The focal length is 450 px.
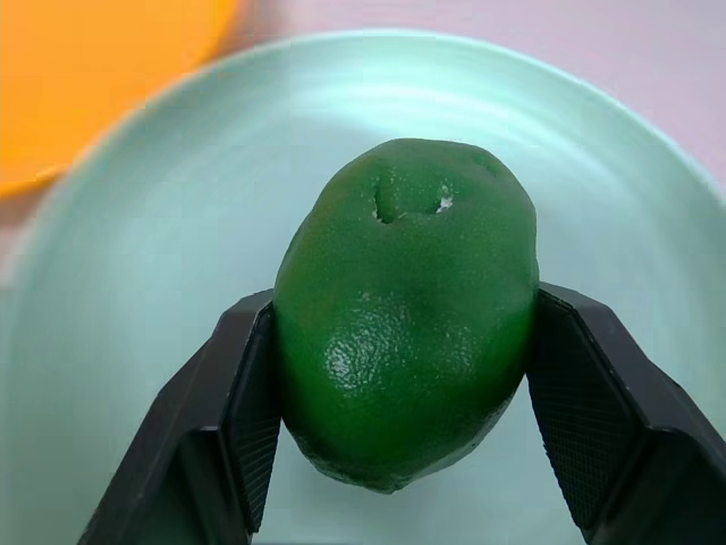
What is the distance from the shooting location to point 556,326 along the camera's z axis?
7.9 cm

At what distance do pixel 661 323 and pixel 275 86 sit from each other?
140 mm

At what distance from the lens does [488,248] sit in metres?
0.078

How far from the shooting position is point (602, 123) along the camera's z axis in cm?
15.2

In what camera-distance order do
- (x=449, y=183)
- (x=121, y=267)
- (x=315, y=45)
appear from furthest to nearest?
(x=315, y=45), (x=121, y=267), (x=449, y=183)

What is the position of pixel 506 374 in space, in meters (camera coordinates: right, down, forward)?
(0.025, 0.017, 0.075)

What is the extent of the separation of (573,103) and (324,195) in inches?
4.32

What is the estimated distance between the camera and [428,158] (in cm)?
8.9

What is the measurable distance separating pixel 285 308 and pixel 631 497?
59mm

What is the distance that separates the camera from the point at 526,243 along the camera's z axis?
8.6 centimetres

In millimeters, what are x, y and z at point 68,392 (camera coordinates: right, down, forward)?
(-70, 29, 108)

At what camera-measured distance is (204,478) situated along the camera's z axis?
60 millimetres

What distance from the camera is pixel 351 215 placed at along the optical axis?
8.2 centimetres

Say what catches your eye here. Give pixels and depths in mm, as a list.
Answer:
- small green fruit (405, 305): 69 mm

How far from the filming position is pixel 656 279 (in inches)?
5.25

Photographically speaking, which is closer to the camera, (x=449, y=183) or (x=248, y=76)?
(x=449, y=183)

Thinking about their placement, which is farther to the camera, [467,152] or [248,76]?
[248,76]
